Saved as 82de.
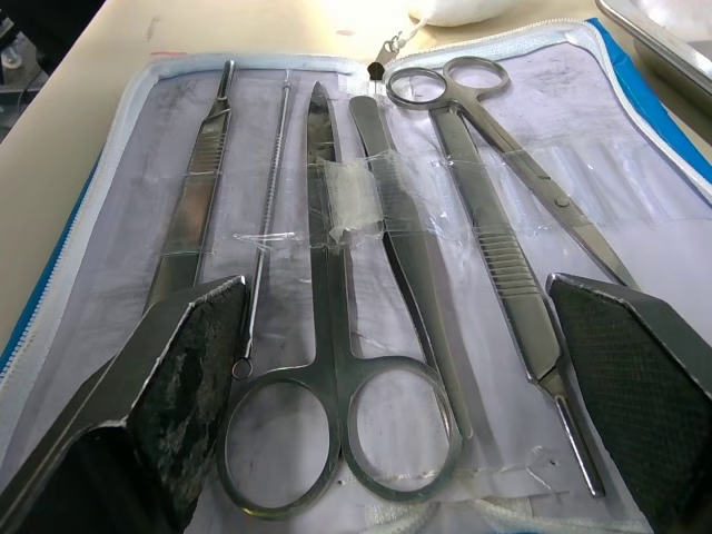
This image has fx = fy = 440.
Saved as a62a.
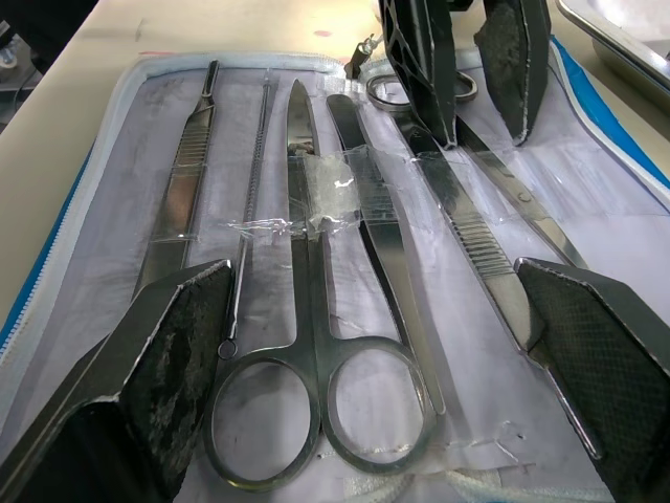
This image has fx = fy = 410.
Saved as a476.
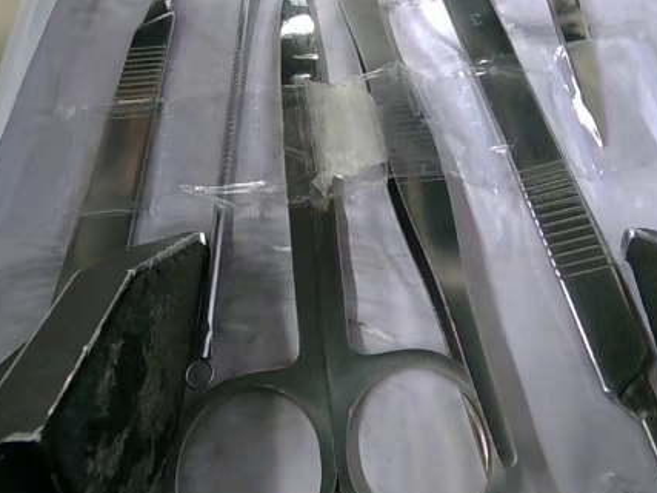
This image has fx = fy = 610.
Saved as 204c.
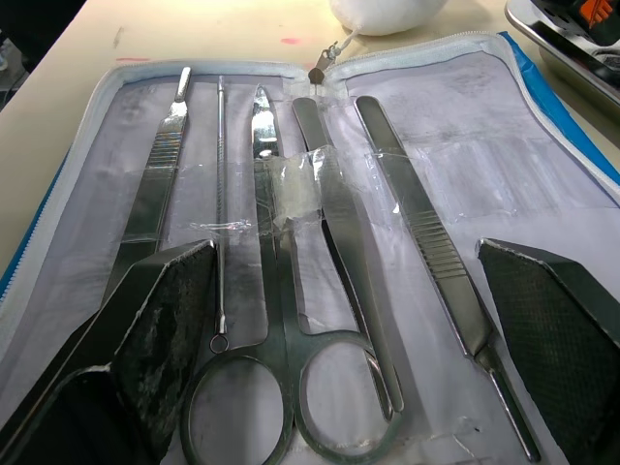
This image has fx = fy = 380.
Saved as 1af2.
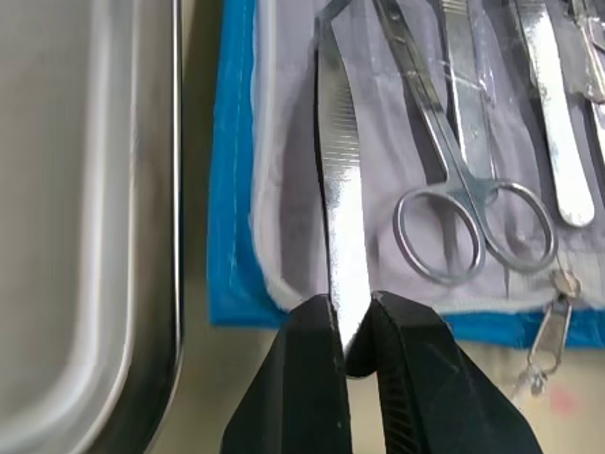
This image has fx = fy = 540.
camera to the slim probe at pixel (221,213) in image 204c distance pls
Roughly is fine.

11 cm

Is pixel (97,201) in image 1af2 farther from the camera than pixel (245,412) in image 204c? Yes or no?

yes

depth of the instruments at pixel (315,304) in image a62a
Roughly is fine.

10 cm

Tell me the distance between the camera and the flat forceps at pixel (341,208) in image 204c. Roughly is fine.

11 cm

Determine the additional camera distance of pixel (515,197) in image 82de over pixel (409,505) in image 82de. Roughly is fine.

4 cm

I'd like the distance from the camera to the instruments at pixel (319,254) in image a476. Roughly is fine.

10 cm

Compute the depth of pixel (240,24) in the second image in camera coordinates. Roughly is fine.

21 cm

